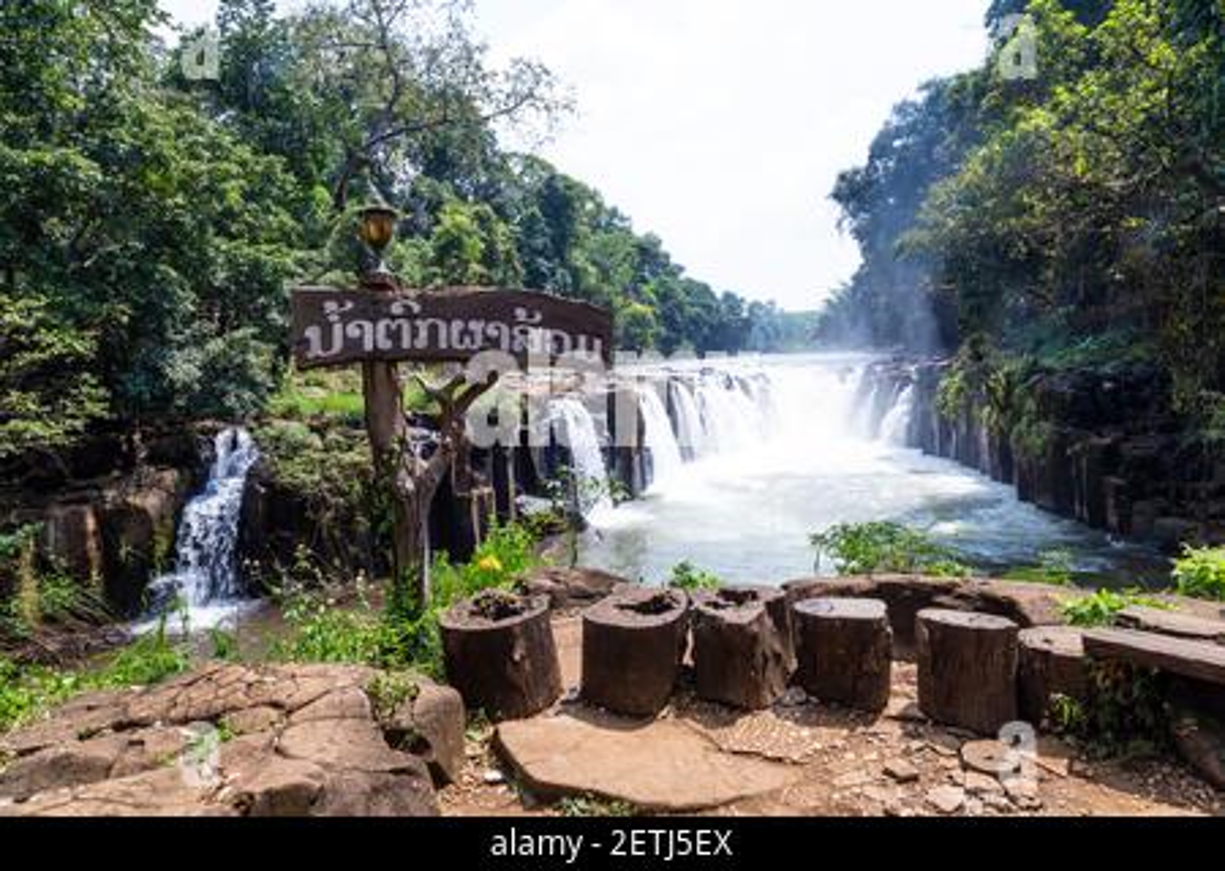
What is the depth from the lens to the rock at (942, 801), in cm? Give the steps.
Opposite edges: (924, 798), (966, 798)
Real span across the view ≈ 16.6 cm
Span in pixels = 966 - 924 = 42 px
Focal length ≈ 730 px
Depth = focal length · real span / span in pixels = 730 · 16.6 / 42 = 288.5 cm
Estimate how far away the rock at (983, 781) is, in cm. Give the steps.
Opposite edges: (963, 780), (1003, 789)
Real span across the view ≈ 16.5 cm
Span in pixels = √((1003 - 963)² + (789 - 780)²) = 41 px
Depth = focal length · real span / span in pixels = 730 · 16.5 / 41 = 293.8 cm
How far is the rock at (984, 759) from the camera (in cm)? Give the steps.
Opposite edges: (959, 760), (1017, 760)
Real span across the view ≈ 24.9 cm
Span in pixels = 1017 - 959 = 58 px
Depth = focal length · real span / span in pixels = 730 · 24.9 / 58 = 313.4 cm
